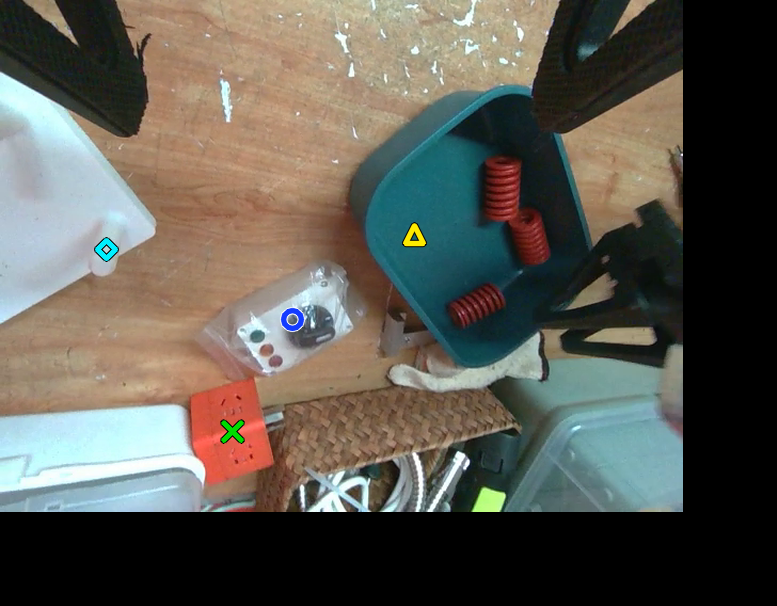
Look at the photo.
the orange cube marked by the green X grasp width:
59 millimetres.
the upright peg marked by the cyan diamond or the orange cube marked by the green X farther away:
The orange cube.
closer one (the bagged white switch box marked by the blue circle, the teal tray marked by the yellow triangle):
The bagged white switch box.
